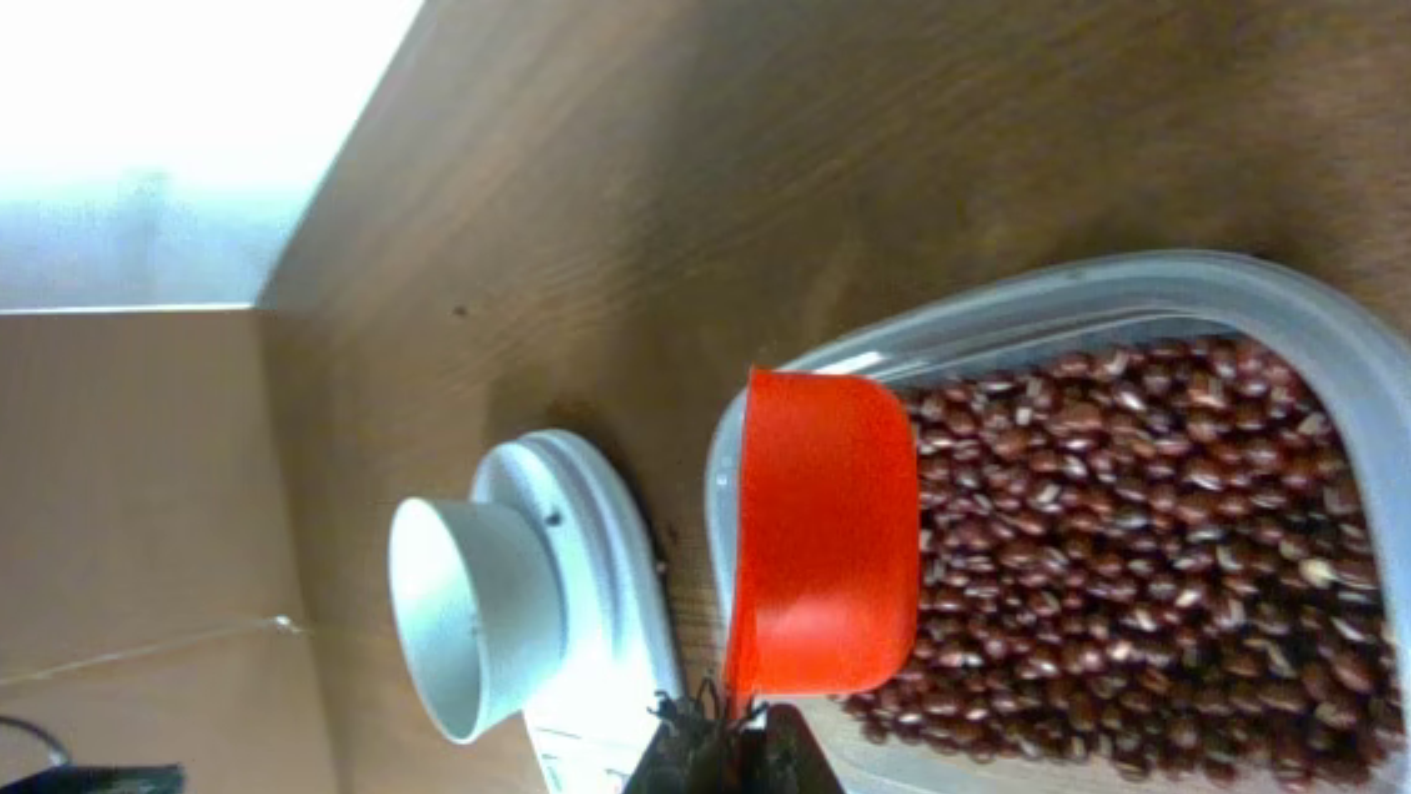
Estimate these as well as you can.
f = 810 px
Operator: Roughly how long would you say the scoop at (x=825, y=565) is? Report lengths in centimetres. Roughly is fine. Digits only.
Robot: 5
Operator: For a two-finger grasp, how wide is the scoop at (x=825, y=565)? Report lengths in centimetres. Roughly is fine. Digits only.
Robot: 3
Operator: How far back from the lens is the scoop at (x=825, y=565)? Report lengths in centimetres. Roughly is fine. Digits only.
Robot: 12
